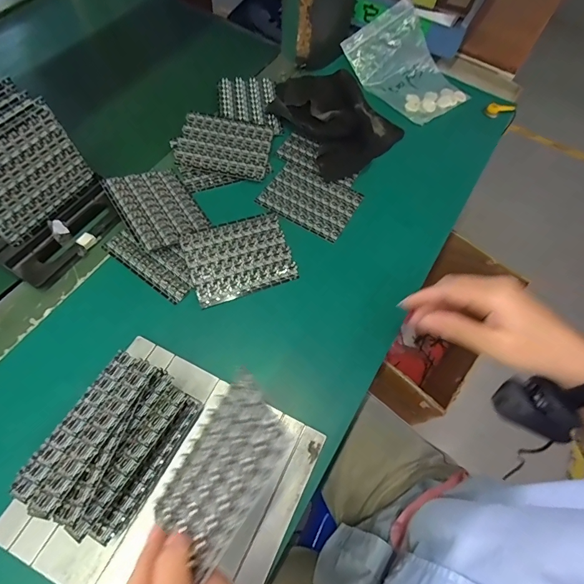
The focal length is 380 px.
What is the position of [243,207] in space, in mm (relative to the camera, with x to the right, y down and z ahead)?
(-57, -100, 443)

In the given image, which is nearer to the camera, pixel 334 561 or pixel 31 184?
pixel 31 184

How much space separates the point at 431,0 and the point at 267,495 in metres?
0.74

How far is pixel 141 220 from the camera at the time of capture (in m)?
0.41

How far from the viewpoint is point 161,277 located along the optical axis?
399 millimetres

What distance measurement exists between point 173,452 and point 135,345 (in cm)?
10.8

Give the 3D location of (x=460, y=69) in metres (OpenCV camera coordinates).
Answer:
(0.279, -0.368, 0.614)

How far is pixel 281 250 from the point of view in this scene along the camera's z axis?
41.8 centimetres

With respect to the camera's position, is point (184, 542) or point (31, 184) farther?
point (31, 184)

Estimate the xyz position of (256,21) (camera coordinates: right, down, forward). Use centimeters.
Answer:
(-11.1, -85.8, 118.7)

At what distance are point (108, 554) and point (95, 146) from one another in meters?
0.60

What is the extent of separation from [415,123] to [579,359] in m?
0.39

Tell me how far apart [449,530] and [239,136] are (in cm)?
46.3

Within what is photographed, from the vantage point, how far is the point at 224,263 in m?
0.40

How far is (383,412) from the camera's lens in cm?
58.5

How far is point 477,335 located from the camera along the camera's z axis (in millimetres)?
292

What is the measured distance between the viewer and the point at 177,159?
1.518 feet

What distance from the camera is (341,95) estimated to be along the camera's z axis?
516mm

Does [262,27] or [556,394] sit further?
[262,27]

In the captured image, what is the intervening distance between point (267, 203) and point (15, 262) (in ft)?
0.88

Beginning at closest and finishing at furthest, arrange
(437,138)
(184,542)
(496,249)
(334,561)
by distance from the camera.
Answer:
(184,542) < (334,561) < (437,138) < (496,249)

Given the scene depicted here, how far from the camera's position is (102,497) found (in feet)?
0.85

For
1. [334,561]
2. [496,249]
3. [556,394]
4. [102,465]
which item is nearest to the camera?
[102,465]
